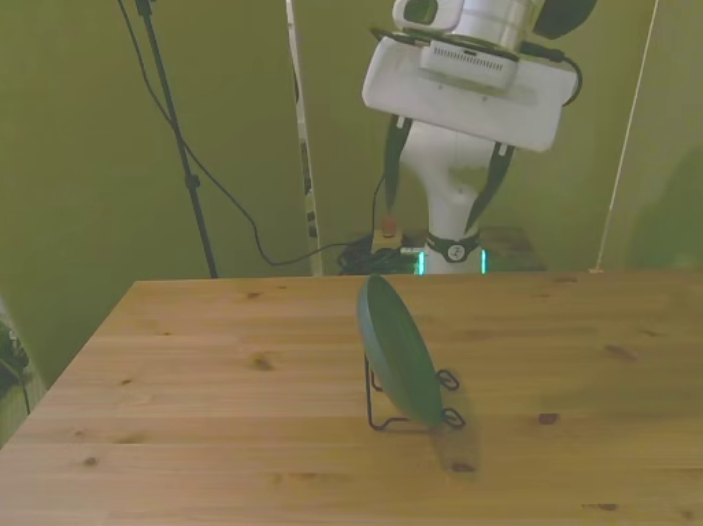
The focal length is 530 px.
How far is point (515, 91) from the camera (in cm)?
52.0
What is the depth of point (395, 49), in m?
0.527
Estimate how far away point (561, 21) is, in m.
0.575
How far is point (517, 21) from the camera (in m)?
0.490
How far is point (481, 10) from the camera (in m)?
0.481
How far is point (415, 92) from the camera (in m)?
0.535
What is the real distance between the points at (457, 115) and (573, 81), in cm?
11.6
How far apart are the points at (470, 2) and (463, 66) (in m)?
0.056
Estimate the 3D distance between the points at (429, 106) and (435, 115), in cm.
1.1
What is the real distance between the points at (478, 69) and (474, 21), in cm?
4.5
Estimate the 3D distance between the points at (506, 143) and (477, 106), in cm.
4.7
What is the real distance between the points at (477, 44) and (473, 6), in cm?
3.2
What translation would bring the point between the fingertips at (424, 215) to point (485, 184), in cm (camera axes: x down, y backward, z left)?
-2.7, 3.2, -6.1
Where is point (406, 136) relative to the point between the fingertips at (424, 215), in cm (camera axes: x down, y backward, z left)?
-7.7, 3.0, 2.1
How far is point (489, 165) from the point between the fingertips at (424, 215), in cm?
8.7
